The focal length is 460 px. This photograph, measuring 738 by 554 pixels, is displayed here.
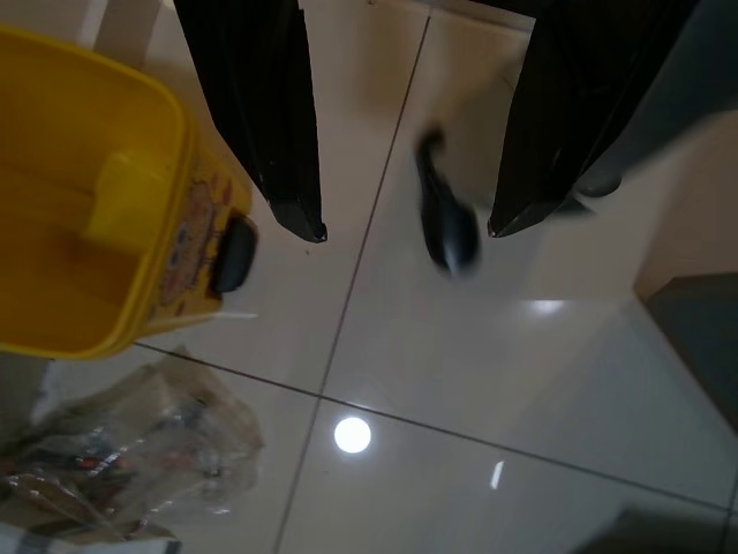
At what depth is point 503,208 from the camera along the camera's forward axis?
0.104 meters

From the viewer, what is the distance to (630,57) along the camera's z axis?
0.205 feet

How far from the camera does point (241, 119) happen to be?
6.9 cm

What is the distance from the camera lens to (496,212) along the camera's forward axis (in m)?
0.110

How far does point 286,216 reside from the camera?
0.091 metres
